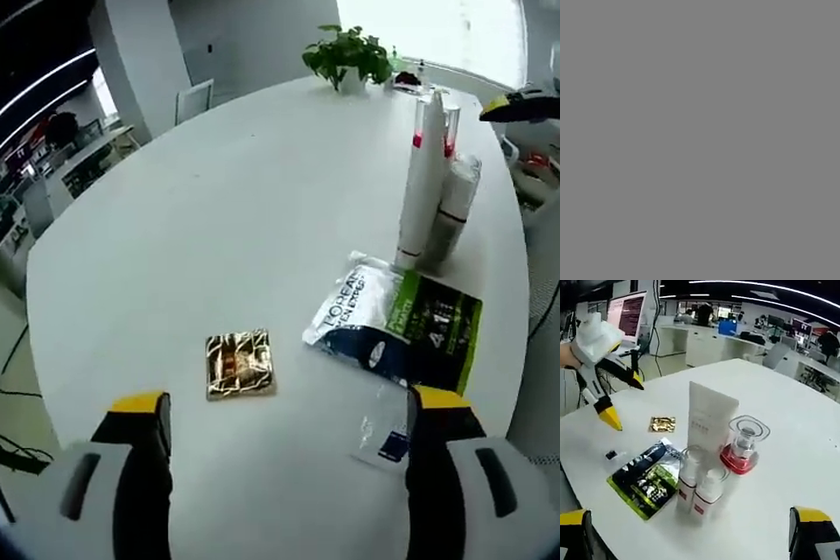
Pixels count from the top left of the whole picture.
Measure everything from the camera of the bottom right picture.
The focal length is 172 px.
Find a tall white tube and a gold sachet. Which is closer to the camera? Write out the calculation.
Tall white tube: at (709, 419), depth ≈ 18.4 cm
Gold sachet: at (662, 425), depth ≈ 42.6 cm
Comparison: 18.4 < 42.6
Answer: tall white tube
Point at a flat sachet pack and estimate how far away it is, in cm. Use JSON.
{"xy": [644, 477], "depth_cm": 29.7}
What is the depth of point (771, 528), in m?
0.232
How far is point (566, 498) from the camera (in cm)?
24.5
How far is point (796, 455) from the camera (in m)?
0.372
